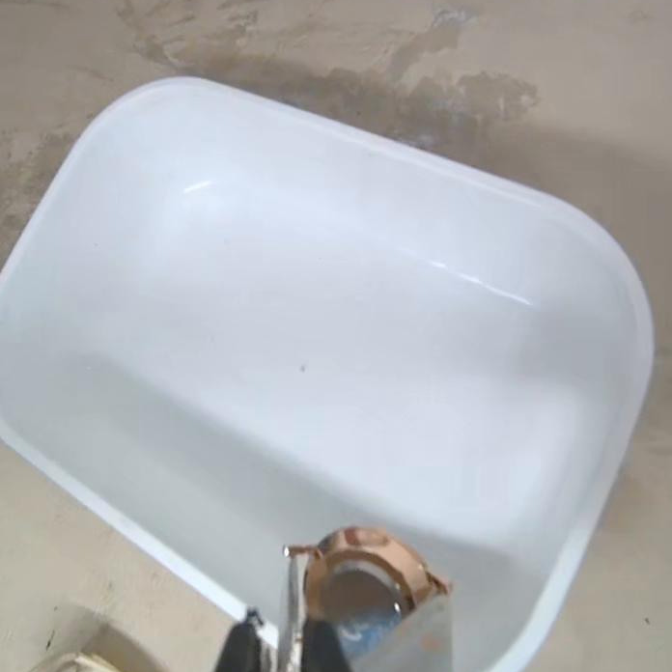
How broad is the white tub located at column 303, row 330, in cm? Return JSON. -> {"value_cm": 16.5}
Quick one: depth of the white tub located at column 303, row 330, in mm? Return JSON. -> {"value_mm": 308}
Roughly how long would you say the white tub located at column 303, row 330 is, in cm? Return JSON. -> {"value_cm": 25.2}
